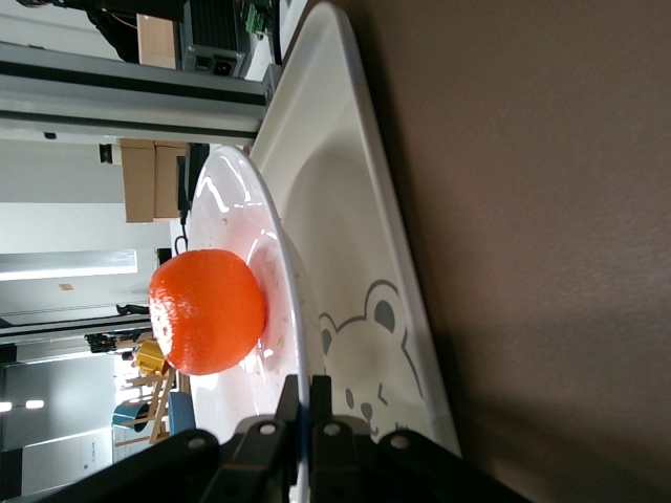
orange position in the image - (207, 310)
depth at point (558, 118) - 4.3 inches
